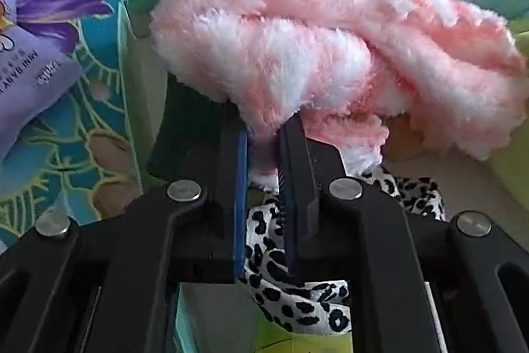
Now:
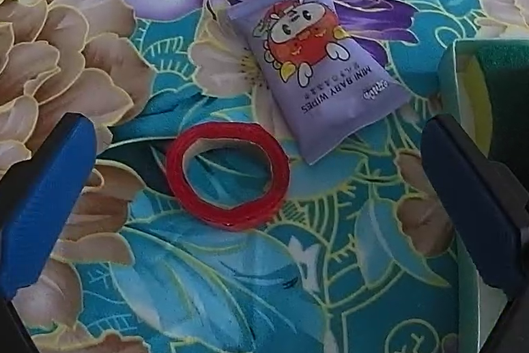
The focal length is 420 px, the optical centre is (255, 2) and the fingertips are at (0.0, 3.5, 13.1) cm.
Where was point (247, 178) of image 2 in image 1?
out of view
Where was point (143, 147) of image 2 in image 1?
out of view
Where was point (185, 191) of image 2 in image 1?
out of view
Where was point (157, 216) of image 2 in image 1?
out of view
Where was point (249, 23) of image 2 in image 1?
out of view
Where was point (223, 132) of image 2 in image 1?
out of view
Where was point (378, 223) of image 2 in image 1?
[74, 215]
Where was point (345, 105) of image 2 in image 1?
[23, 95]
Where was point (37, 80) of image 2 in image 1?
out of view
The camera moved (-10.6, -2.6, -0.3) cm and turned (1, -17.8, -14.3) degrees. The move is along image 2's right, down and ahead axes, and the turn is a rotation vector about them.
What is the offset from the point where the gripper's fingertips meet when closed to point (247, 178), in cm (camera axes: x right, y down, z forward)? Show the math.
Match in image 1: out of view, so can't triangulate
Depth: about 19.3 cm
Right of the camera: about -0.4 cm
Down from the camera: about 8.6 cm
Offset = (right, down, depth) - fingertips = (-0.4, 8.6, 19.3) - (0.0, 3.5, 13.1) = (-0.4, 5.1, 6.2) cm
If I closed now, would that point be between the fingertips? no
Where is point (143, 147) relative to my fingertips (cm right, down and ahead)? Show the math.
Match in image 1: out of view, so can't triangulate
Depth: about 20.3 cm
Right of the camera: about -5.8 cm
Down from the camera: about 7.5 cm
Offset = (right, down, depth) - fingertips = (-5.8, 7.5, 20.3) - (0.0, 3.5, 13.1) = (-5.8, 4.0, 7.2) cm
If I closed now, would that point be between the fingertips? no
